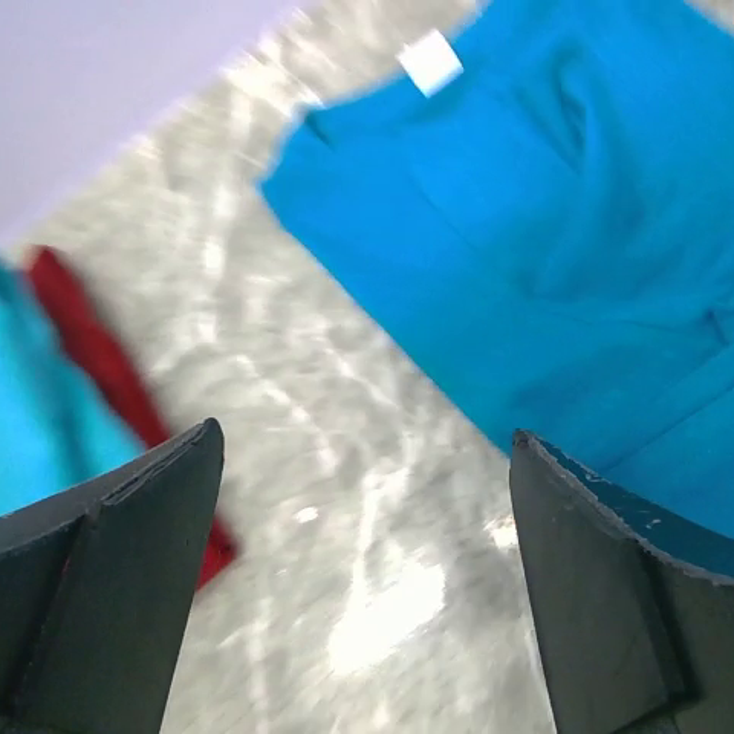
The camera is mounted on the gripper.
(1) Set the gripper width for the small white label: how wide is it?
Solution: ~2.8 cm
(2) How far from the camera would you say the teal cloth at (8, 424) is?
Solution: ~26.3 cm
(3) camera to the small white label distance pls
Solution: ~32.7 cm
